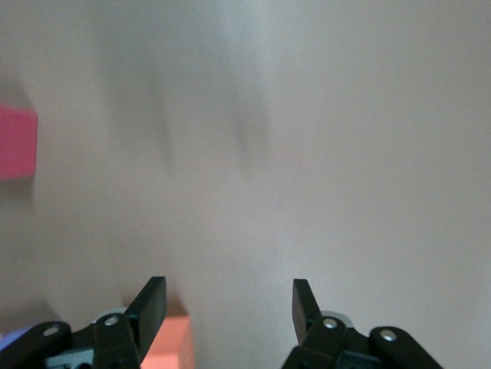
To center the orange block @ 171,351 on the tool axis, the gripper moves 0.06 m left and 0.09 m down.
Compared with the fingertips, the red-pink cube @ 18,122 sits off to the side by 0.20 m left.
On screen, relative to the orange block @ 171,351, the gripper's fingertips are higher.
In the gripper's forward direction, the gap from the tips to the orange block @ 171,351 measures 0.09 m.
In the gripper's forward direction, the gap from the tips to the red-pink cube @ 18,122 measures 0.11 m.
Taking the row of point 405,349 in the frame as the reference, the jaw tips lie above it.
